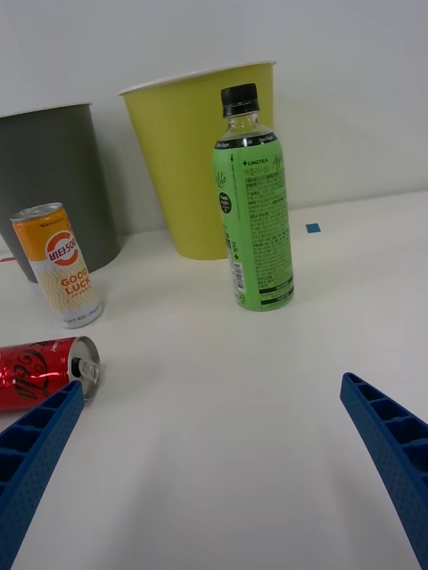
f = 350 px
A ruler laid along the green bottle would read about 20 cm.
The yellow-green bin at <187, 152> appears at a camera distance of 42 cm.
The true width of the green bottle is 6 cm.
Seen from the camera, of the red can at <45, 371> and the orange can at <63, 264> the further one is the orange can.
